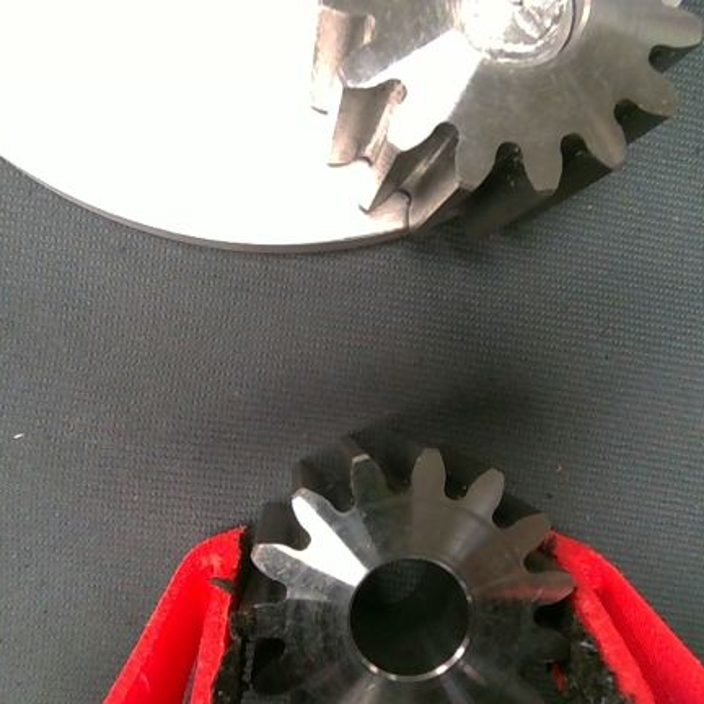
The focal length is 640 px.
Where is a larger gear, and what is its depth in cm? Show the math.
Pixel: (462, 98)
Opposite edges: (334, 115), (670, 115)
Apparent span = 670 - 334 = 336 px
Actual span ≈ 3.8 cm
Depth = focal length · actual span / apparent span = 640 · 3.8 / 336 = 7.2 cm
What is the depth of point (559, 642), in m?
0.080
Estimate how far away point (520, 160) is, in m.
0.069
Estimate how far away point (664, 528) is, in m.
0.110
